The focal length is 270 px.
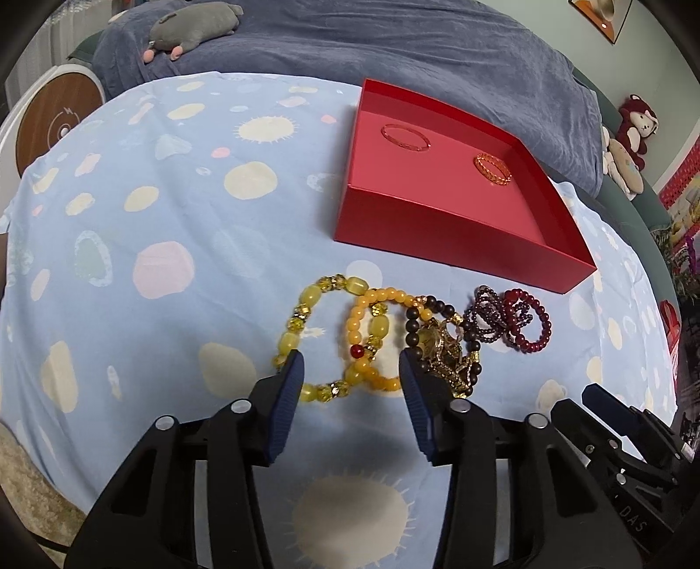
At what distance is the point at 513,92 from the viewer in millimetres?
819

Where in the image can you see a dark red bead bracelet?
(531, 321)

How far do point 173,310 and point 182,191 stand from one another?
0.106 m

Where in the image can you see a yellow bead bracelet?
[302,324]

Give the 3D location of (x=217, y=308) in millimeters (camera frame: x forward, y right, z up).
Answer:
(141, -77, -14)

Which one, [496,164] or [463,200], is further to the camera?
[496,164]

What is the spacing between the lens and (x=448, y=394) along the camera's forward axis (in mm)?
84

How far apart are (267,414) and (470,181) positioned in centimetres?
30.0

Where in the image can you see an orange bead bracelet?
(365, 332)

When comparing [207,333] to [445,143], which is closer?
[207,333]

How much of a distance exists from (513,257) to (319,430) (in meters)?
0.177

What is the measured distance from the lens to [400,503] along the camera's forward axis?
4.19 inches

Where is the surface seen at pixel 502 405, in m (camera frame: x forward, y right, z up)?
(0.147, 0.101, -0.081)

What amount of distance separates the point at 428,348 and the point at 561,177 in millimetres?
572

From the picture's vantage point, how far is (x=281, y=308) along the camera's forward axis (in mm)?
150

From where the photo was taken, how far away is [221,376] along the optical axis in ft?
0.404

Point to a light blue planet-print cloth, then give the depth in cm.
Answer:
(174, 218), 16.4 cm

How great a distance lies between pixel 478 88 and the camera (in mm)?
792

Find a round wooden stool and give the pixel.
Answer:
[52,117]

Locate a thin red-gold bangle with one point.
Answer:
(404, 136)

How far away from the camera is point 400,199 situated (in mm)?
145

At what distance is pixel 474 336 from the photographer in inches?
6.47

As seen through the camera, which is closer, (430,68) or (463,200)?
(463,200)
